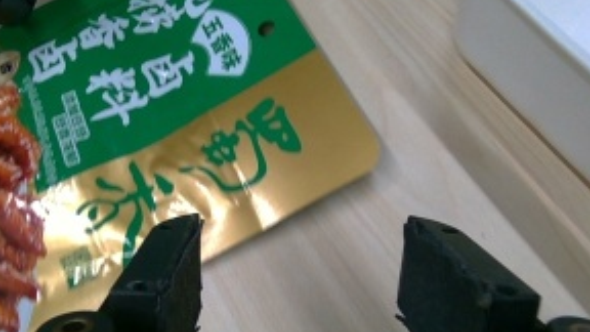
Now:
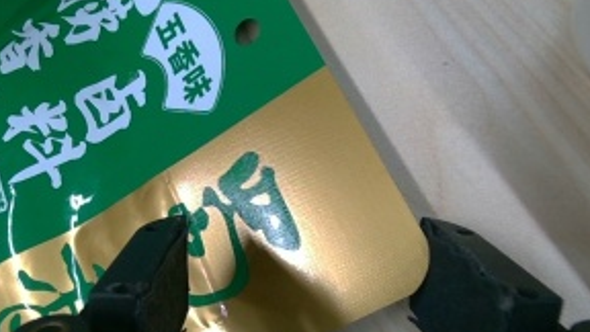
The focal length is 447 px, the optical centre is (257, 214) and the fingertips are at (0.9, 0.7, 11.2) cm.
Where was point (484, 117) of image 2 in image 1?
[410, 86]
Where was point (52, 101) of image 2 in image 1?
[124, 67]
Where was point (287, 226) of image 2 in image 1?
[293, 139]
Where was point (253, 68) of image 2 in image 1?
[269, 49]
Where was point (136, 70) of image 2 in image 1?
[186, 51]
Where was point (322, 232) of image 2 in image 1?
[317, 141]
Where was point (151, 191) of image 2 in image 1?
[198, 124]
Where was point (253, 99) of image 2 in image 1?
[269, 67]
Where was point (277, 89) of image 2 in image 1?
[285, 61]
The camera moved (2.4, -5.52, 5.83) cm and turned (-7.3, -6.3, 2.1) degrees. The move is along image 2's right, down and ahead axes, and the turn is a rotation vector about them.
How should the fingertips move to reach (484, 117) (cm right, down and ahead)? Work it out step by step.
In image 1: (410, 86)
Lens distortion: small
With the camera's turn undone = (410, 86) rotated by (7.3, 6.3, -2.1) degrees = (470, 7)
Shift in y = 7 - 117 = -110 px
Pixels from centre = 7 - 214 = -207 px
Depth = (focal length × move down - pixels from centre × move ahead) / shift = (447 × (-5.52) - (-207) × 5.83) / (-110) = (-2467.44 - (-1206.81)) / (-110) = -1260.63 / (-110) = 11.5 cm
Right of the camera = (x - centre x) × depth / focal length = (484 - 257) × 11.5 / 447 = 5.8 cm
Down from the camera = (y - centre y) × depth / focal length = (117 - 214) × 11.5 / 447 = -2.5 cm
From the fingertips = (right, down, depth) - fingertips = (5.8, -2.5, 11.5) - (0.9, 0.7, 11.2) = (4.9, -3.2, 0.3) cm
If I closed now, would that point be between the fingertips? no
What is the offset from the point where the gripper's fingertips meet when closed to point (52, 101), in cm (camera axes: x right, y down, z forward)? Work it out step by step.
In image 1: (124, 67)
Lens distortion: small
With the camera's turn undone = (124, 67) rotated by (7.3, 6.3, -2.1) degrees = (164, 10)
Shift in x = 164 - 52 = 112 px
Pixels from centre = 164 - 257 = -93 px
Depth = (focal length × move right - pixels from centre × move ahead) / shift = (447 × 2.4 - (-93) × 5.83) / 112 = (1072.8 - (-542.19)) / 112 = 1614.99 / 112 = 14.4 cm
Right of the camera = (x - centre x) × depth / focal length = (52 - 257) × 14.4 / 447 = -6.6 cm
Down from the camera = (y - centre y) × depth / focal length = (101 - 214) × 14.4 / 447 = -3.6 cm
From the fingertips = (right, down, depth) - fingertips = (-6.6, -3.6, 14.4) - (0.9, 0.7, 11.2) = (-7.5, -4.3, 3.2) cm
If I closed now, would that point be between the fingertips? no
